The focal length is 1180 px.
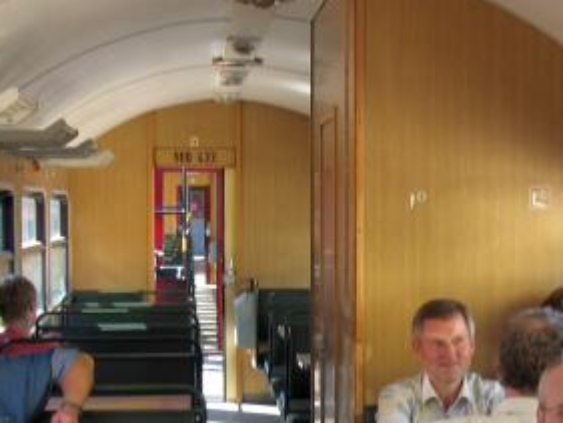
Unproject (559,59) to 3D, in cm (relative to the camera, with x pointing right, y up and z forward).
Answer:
(130, 71, 547)

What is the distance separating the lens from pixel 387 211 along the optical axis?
17.3 ft

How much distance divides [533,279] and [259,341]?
6.46 metres

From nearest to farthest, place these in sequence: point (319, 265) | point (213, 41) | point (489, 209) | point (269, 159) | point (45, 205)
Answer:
point (489, 209) < point (319, 265) < point (213, 41) < point (45, 205) < point (269, 159)

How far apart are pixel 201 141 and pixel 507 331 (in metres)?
9.71

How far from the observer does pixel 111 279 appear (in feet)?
43.6

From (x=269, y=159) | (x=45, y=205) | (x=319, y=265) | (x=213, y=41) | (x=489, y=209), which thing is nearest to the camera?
(x=489, y=209)

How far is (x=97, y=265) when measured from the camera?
13294mm

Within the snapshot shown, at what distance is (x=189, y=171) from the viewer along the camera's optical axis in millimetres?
13501

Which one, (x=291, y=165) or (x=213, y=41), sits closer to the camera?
(x=213, y=41)

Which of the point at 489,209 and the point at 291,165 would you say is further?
the point at 291,165

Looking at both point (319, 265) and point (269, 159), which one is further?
point (269, 159)

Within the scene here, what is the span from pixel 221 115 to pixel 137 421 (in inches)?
336

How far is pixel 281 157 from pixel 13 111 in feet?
24.9

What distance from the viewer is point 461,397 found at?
14.8 ft

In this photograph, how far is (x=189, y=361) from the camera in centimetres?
722

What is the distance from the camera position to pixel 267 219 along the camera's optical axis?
13.1 m

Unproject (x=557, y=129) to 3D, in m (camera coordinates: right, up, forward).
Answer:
(1.29, 0.39, 5.46)

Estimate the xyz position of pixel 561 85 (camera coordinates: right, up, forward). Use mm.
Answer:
(1305, 590, 5466)

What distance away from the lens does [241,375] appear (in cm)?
1251

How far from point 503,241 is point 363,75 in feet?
3.28

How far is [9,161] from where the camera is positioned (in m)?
9.02

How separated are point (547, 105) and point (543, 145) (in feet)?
0.61
